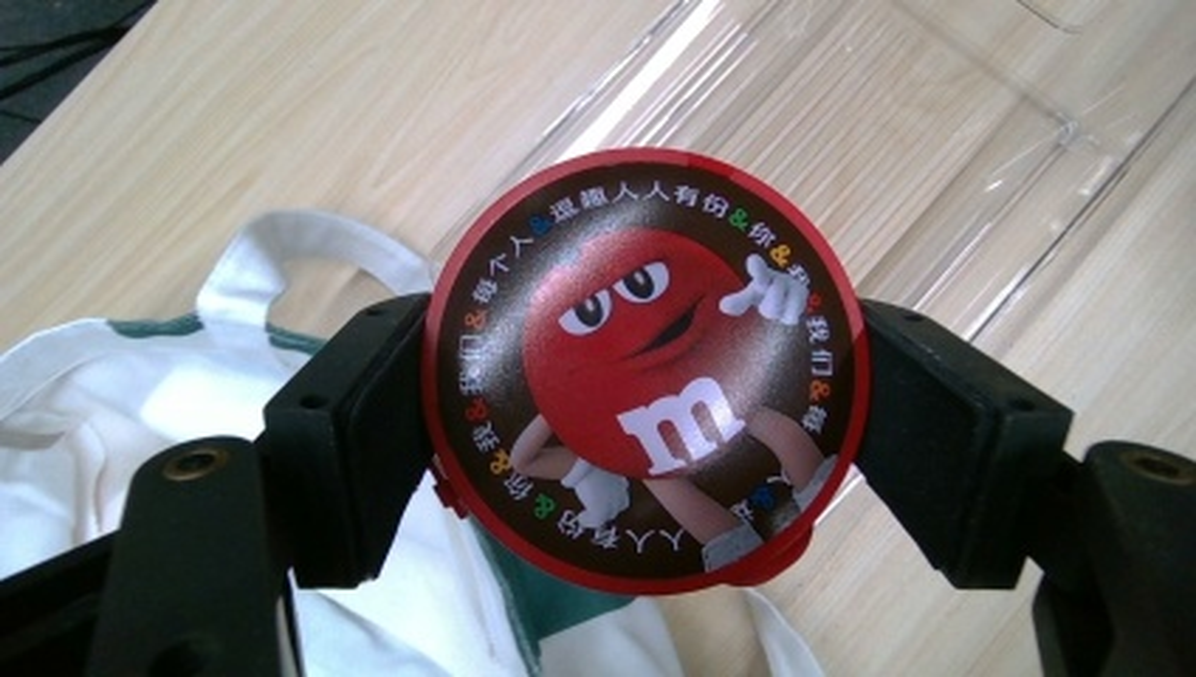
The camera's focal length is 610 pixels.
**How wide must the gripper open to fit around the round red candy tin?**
6.6 cm.

